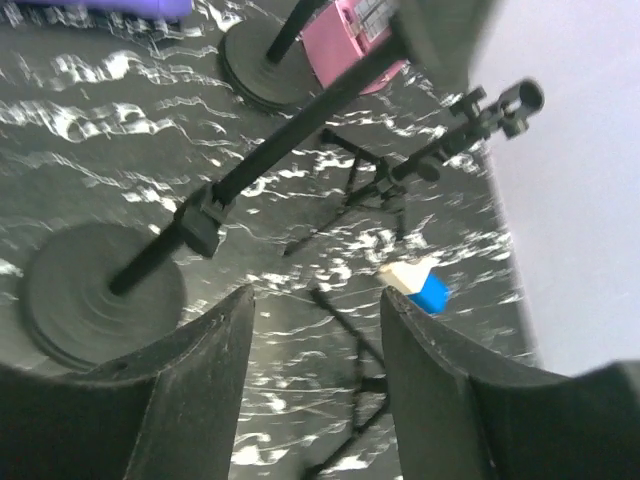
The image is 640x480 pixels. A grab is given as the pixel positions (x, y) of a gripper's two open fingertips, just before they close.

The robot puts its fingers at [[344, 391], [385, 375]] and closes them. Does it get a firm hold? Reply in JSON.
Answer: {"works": true}

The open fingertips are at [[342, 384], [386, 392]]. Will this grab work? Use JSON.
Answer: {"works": true}

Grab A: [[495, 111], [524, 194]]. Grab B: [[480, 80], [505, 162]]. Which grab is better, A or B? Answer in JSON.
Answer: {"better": "B", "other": "finger_hits_object"}

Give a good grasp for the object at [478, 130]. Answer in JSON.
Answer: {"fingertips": [[442, 107], [515, 139]]}

